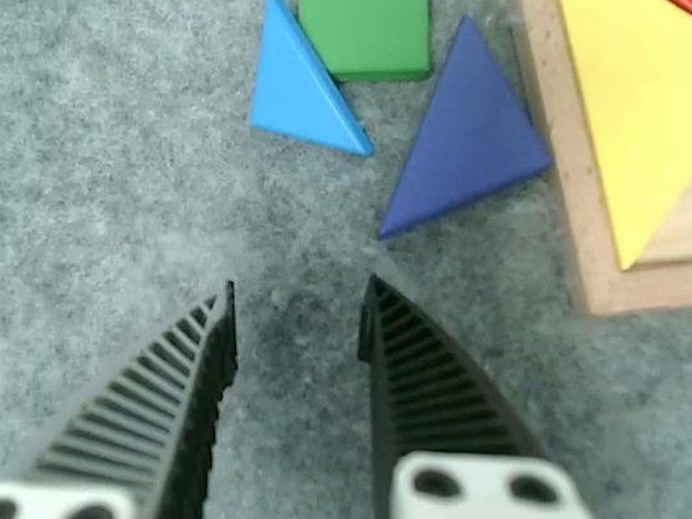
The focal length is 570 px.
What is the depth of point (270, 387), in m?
0.145
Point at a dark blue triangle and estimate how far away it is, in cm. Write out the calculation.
Location: (477, 145)
Edge pixels: (420, 126), (539, 172)
Size in the image = sqrt((539 - 420)**2 + (172 - 126)**2) = 128 px
Actual size ~ 3.2 cm
Distance = focal length * actual size / size in the image = 570 * 3.2 / 128 = 14.2 cm
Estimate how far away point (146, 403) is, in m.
0.094
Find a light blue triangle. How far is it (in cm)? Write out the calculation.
Location: (299, 102)
Edge pixels: (251, 115), (326, 70)
Size in the image = sqrt((326 - 251)**2 + (115 - 70)**2) = 87 px
Actual size ~ 2.3 cm
Distance = focal length * actual size / size in the image = 570 * 2.3 / 87 = 15.1 cm
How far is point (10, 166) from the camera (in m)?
0.166
